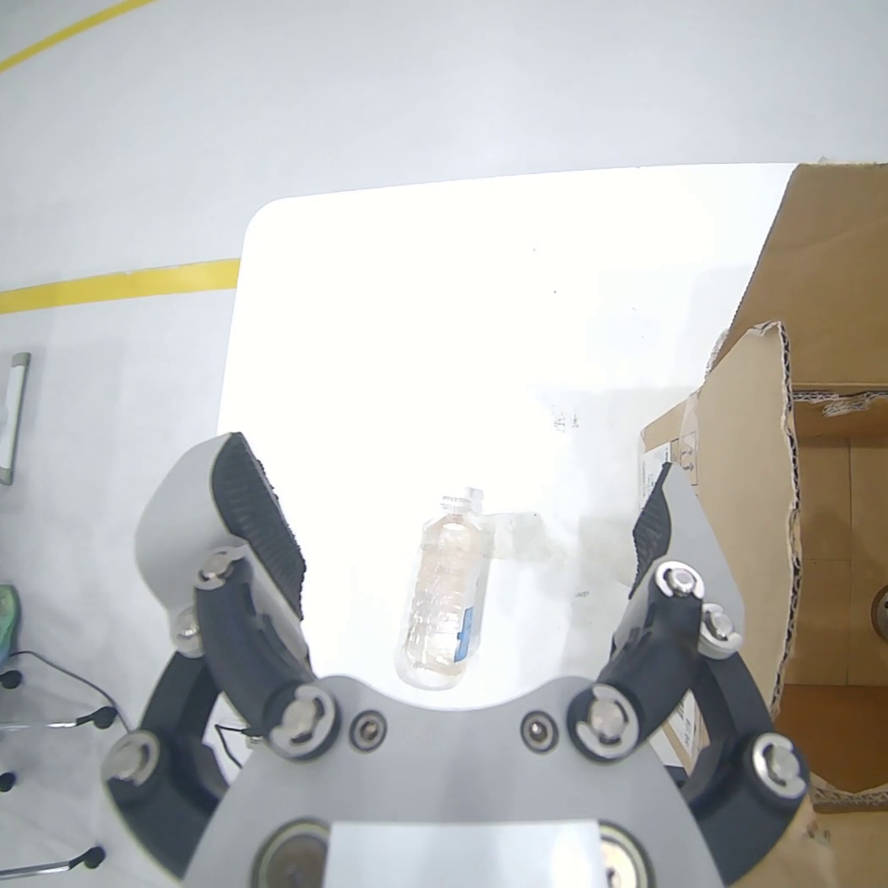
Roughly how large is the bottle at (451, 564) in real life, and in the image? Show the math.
Physical size: about 20.7 cm
Edges: (425, 689), (468, 490)
Size in the image = sqrt((468 - 425)^2 + (689 - 490)^2) = 204 px
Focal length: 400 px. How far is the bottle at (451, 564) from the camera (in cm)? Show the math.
Distance = focal length * physical size / size in the image = 400 * 20.7 / 204 = 40.6 cm
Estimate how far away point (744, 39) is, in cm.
100.5
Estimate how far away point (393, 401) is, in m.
0.440
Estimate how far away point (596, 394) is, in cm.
40.0
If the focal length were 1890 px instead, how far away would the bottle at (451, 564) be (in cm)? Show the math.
Distance = focal length * physical size / size in the image = 1890 * 20.7 / 204 = 191.8 cm
